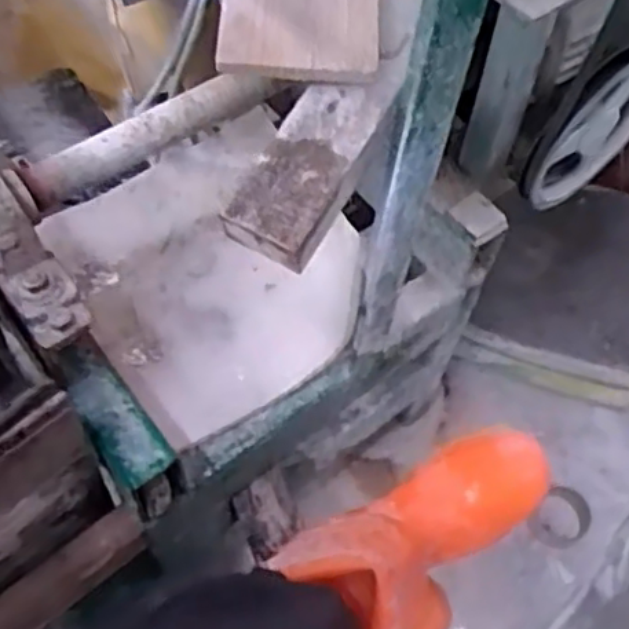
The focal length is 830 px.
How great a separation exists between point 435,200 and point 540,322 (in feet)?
1.98

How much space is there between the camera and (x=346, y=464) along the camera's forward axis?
1276 mm

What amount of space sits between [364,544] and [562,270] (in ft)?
3.14

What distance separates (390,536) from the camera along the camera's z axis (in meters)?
0.60

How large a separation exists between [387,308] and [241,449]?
0.21 m

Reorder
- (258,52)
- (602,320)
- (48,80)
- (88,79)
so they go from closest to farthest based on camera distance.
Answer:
(258,52)
(88,79)
(602,320)
(48,80)

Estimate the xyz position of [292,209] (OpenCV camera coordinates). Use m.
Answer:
(-0.016, -0.076, 0.596)

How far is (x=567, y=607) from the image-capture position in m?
1.16

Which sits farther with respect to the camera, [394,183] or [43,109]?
[43,109]

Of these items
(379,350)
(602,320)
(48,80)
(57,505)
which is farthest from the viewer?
(48,80)

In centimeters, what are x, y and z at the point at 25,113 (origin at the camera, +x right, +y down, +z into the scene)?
(-55.5, -38.6, 158.6)

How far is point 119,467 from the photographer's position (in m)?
0.74

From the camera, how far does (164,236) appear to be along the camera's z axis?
0.95 meters

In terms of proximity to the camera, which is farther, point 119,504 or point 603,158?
point 603,158

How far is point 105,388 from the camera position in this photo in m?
0.77

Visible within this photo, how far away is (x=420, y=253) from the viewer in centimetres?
94.6

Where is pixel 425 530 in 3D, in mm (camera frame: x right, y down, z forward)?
(87, 168, 653)

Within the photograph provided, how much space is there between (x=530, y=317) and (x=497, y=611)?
19.16 inches

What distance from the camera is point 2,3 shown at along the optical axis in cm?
111.3

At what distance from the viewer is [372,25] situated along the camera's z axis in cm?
62.8

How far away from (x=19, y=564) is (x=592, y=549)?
0.81 metres

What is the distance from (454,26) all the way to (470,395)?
92.1 cm

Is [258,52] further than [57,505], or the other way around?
[57,505]
